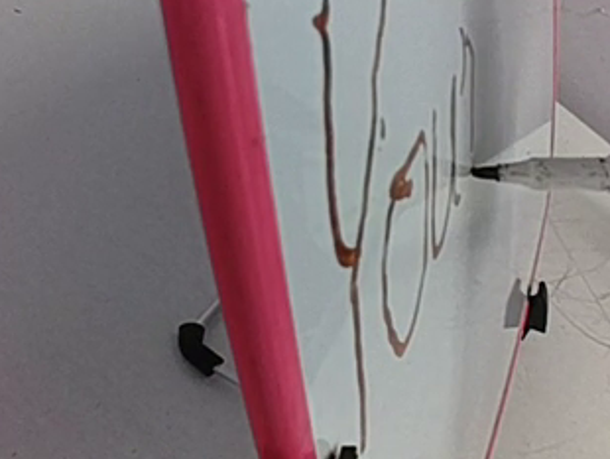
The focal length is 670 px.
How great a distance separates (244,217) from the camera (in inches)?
2.55

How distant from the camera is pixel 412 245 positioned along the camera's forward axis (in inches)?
5.03

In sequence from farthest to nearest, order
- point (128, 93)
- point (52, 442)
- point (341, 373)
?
point (128, 93) > point (52, 442) > point (341, 373)

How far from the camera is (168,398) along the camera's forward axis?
0.902ft

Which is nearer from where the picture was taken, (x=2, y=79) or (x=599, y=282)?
(x=2, y=79)

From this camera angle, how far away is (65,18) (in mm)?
413

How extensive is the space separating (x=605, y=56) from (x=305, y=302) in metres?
0.73

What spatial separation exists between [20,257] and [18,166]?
0.06m

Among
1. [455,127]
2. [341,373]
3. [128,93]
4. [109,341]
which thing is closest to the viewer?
[341,373]

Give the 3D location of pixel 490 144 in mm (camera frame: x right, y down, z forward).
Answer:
(57, -25, 199)

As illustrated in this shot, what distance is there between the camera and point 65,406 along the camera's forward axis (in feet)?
0.82

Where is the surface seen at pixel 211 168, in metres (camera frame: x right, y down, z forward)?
(-0.009, -0.006, 0.062)

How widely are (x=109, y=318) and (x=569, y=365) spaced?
28.4 cm

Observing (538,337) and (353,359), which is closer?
(353,359)

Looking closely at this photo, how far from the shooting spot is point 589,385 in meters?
0.40

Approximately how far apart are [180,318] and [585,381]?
0.859 ft

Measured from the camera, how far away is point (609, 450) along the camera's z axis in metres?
0.36

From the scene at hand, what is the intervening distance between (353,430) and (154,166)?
283 mm

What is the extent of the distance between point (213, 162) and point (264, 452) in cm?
3.9

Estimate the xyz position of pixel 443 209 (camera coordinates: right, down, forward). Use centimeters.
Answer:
(3.1, -0.4, 14.9)

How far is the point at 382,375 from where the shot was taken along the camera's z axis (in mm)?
117

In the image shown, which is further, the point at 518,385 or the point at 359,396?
the point at 518,385

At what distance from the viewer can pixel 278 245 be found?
7.1cm
